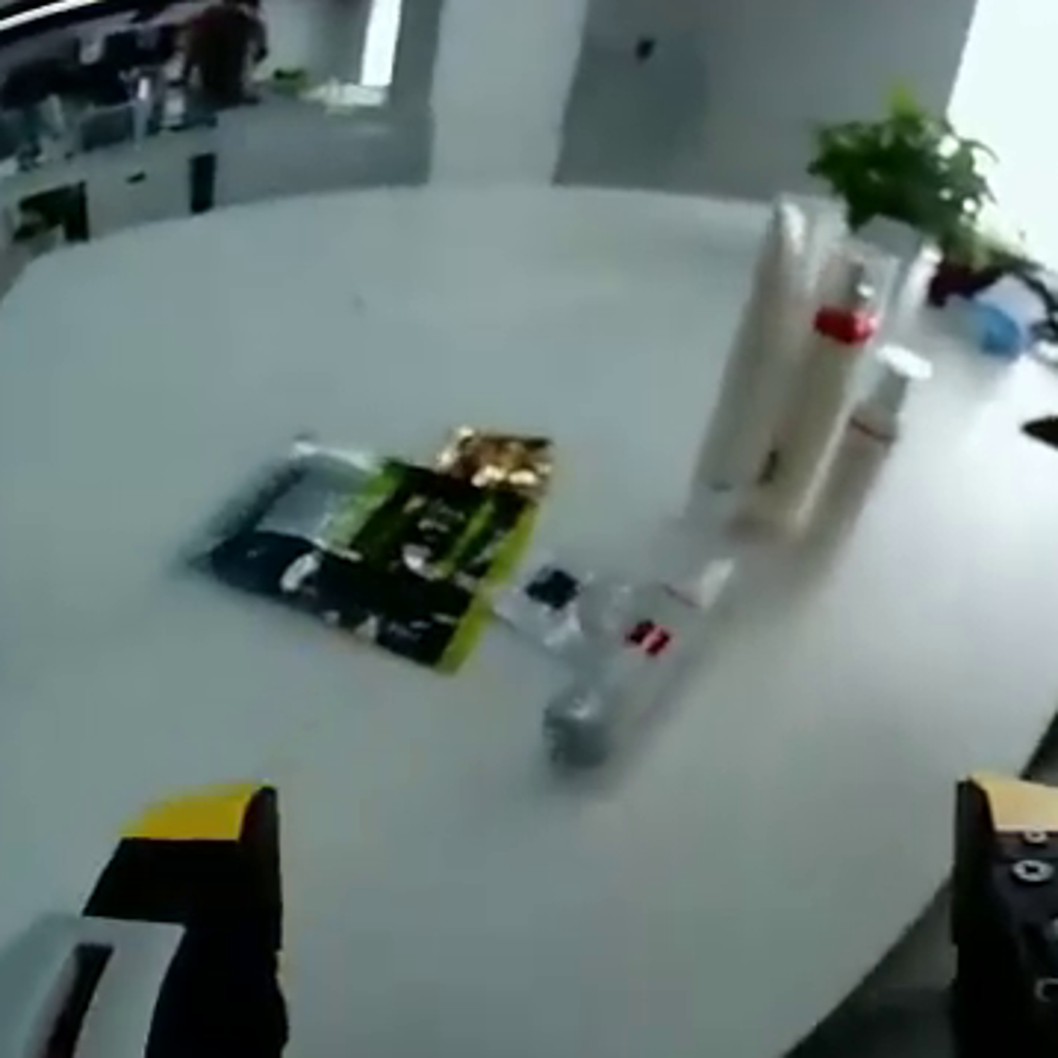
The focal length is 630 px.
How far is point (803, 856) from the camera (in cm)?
20.5
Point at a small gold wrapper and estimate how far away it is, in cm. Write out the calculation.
Position in the image: (490, 461)
Endpoints: (444, 446), (550, 471)
Apparent size = sqrt((550 - 444)^2 + (471 - 446)^2) = 109 px
Real size: about 6.6 cm
Depth = focal length * real size / apparent size = 630 * 6.6 / 109 = 38.1 cm
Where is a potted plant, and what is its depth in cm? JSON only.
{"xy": [903, 169], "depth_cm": 80.6}
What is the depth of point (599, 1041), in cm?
14.5
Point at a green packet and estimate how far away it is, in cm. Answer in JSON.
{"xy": [387, 549], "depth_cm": 29.3}
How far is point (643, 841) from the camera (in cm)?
20.4
